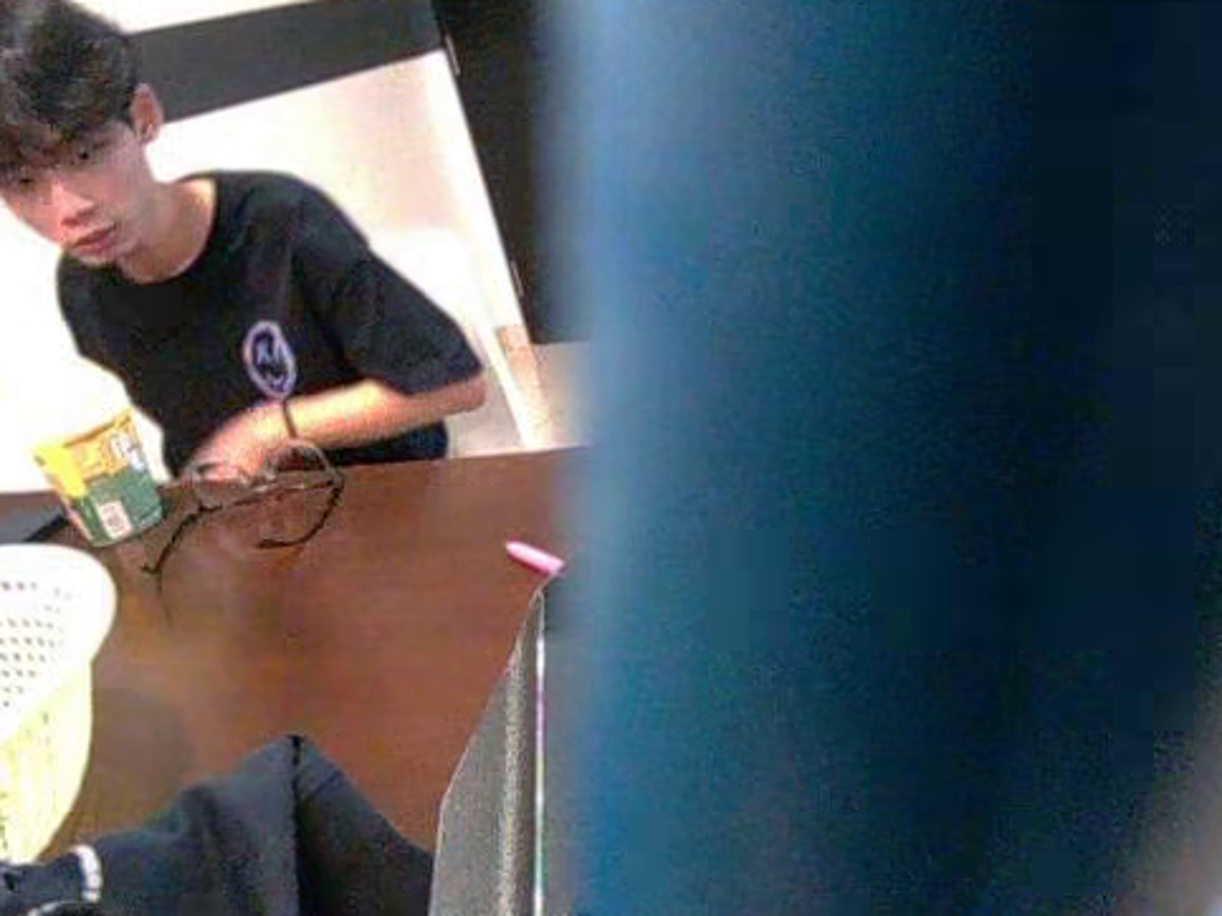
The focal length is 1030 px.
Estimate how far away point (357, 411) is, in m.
1.060
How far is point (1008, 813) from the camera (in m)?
0.069
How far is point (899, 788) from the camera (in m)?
0.068
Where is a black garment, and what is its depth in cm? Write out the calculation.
Location: (284, 309)
Opposite edges: (218, 172), (289, 397)
Apparent size = sqrt((289 - 218)^2 + (397 - 172)^2) = 236 px
True size: about 23.9 cm
Distance from the camera = focal length * true size / apparent size = 1030 * 23.9 / 236 = 104.3 cm
